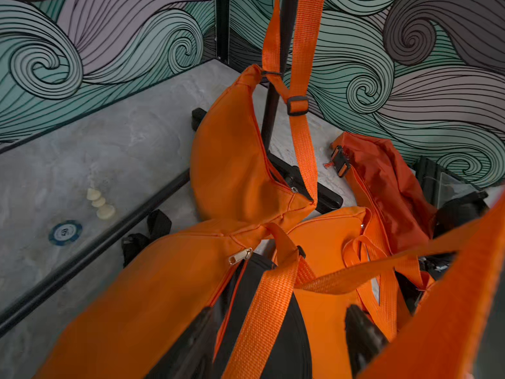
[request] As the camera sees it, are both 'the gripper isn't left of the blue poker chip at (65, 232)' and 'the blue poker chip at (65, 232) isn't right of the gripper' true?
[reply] yes
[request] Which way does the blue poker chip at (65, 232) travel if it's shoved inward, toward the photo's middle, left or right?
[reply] right
